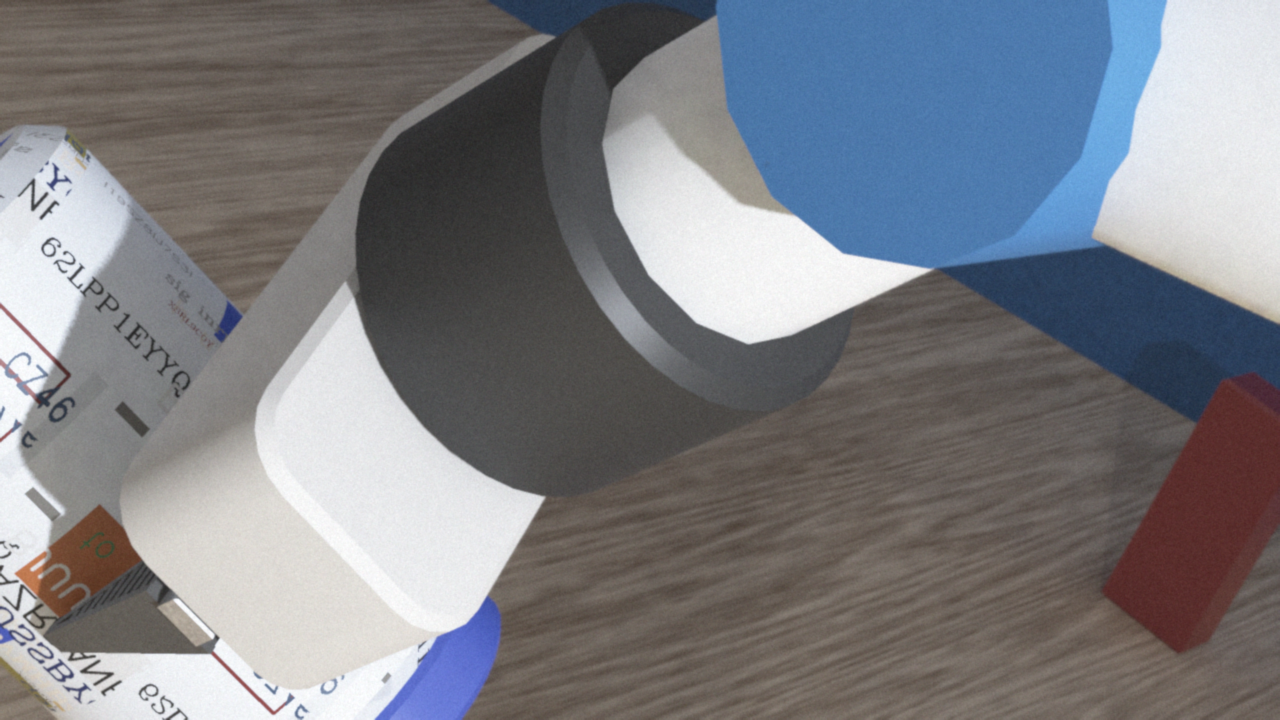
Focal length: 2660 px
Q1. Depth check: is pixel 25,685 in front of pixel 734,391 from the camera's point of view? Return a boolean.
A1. False

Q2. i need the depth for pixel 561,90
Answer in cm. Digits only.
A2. 42.6

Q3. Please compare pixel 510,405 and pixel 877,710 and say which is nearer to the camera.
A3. pixel 510,405

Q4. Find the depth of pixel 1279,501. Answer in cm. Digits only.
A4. 258.8

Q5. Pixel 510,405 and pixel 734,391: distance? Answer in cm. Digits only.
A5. 3.8

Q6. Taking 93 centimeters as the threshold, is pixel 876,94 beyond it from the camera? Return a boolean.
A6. False

